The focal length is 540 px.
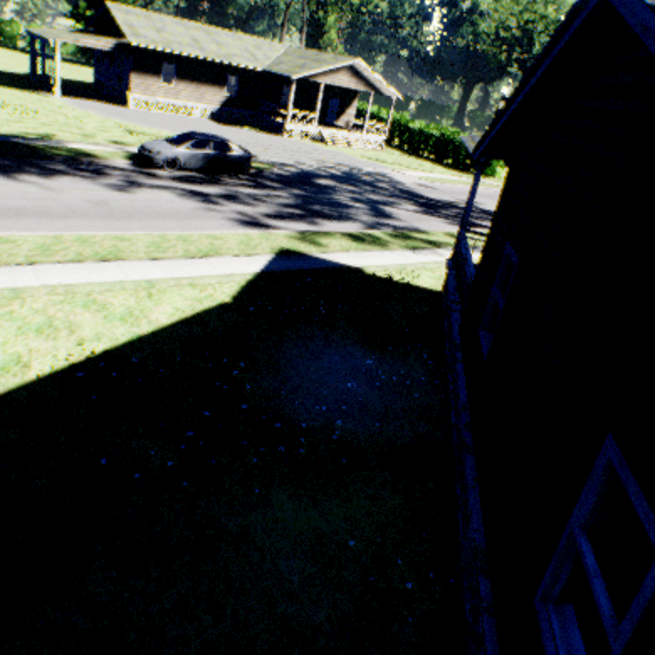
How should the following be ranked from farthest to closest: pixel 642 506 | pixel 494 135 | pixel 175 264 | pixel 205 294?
pixel 175 264 > pixel 205 294 > pixel 494 135 > pixel 642 506

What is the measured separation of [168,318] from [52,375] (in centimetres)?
284

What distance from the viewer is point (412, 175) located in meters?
34.9

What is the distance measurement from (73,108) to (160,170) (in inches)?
591

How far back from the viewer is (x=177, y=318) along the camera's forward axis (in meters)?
11.5

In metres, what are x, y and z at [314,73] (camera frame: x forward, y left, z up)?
(38.18, 0.96, 18.91)

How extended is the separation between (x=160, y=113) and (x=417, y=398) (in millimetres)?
35945

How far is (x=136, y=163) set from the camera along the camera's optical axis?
75.3ft

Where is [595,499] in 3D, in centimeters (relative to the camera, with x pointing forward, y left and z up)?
(380, -186, -118)

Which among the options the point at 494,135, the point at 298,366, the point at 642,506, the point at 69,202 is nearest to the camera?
the point at 642,506

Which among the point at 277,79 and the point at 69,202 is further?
the point at 277,79

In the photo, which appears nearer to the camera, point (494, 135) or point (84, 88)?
point (494, 135)

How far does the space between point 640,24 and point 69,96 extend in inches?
1661

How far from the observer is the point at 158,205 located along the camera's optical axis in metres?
18.3

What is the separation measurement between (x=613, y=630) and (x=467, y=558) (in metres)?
3.70

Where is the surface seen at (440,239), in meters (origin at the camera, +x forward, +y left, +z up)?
(21.22, -4.56, 3.60)

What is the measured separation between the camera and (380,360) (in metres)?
11.5

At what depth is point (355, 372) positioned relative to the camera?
429 inches

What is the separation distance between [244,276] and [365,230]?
7.52 metres

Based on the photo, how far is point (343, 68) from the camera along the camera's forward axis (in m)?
39.8

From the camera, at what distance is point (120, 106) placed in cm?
3775

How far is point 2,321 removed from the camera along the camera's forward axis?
10.1m
